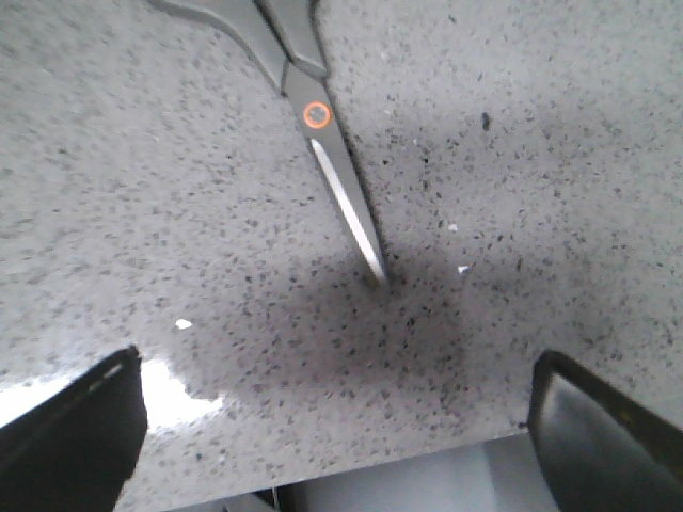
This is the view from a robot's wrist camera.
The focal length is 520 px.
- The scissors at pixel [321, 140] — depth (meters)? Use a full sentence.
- The depth of the scissors at pixel [321, 140] is 0.208m.
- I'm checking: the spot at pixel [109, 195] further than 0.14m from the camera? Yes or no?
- yes
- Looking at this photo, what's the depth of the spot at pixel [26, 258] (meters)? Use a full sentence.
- Relative to the camera, the spot at pixel [26, 258] sits at a depth of 0.200m.
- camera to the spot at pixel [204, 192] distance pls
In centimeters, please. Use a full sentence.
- In camera coordinates, the spot at pixel [204, 192] has a depth of 20.9cm.
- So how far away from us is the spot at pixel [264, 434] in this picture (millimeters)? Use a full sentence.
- The depth of the spot at pixel [264, 434] is 204mm.
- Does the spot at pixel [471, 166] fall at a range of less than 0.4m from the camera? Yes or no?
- yes
